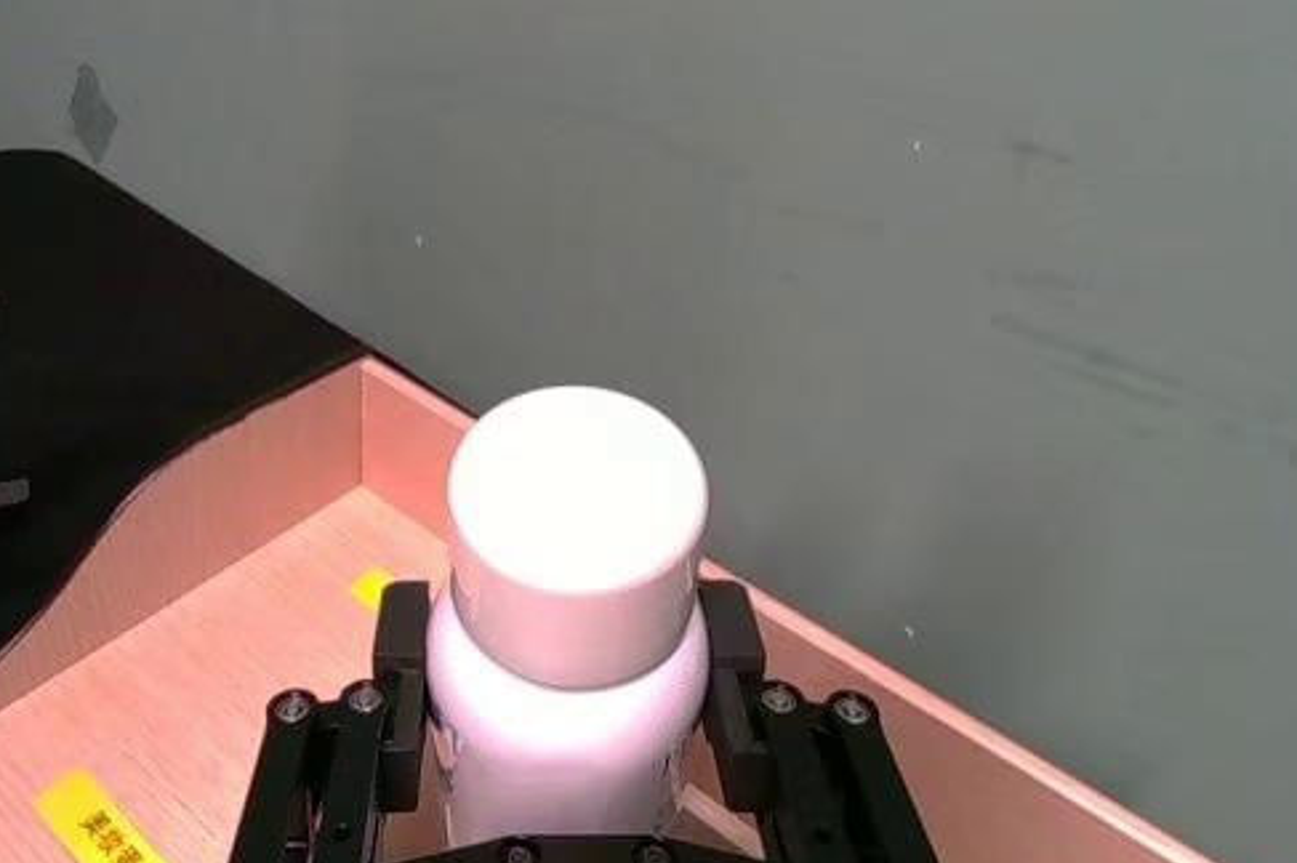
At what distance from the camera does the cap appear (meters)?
0.131
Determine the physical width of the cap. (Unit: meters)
0.030
